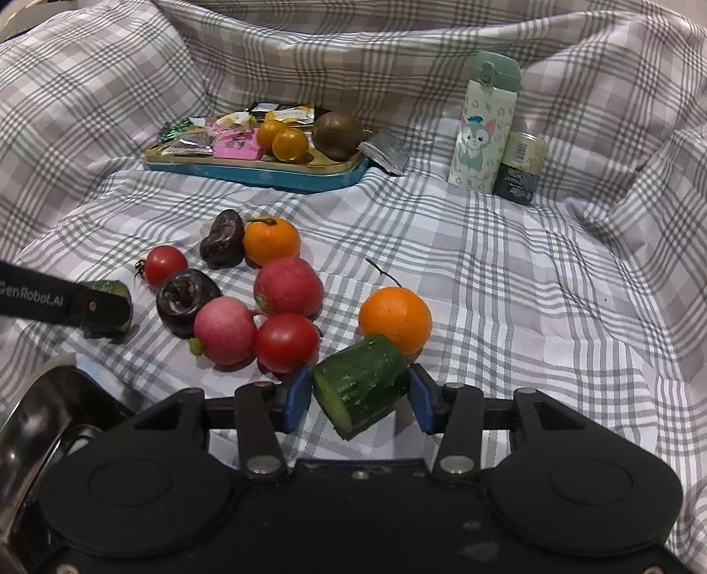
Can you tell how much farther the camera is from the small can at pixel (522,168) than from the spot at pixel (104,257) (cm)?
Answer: Roughly 13.6 centimeters farther from the camera.
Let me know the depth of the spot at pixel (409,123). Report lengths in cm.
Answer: Around 44.1 centimeters.
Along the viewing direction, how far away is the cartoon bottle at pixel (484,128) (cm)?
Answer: Depth: 34.1 centimeters.
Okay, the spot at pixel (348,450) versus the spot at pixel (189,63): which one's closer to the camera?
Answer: It's the spot at pixel (348,450).
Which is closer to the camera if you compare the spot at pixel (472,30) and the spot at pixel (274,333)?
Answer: The spot at pixel (274,333) is closer to the camera.
